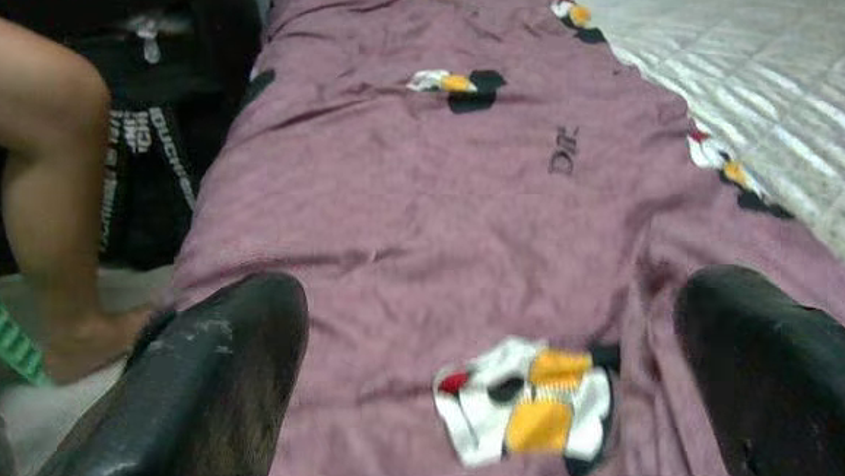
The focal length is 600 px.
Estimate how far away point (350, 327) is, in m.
0.395
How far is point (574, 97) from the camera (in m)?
0.675
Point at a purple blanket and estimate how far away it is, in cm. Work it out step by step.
Pixel: (523, 194)
Opposite edges: (178, 264), (839, 264)
Apparent size = 839 - 178 = 661 px
Real size ~ 51.4 cm
Depth = focal length * real size / apparent size = 600 * 51.4 / 661 = 46.7 cm
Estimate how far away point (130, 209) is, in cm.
106.1
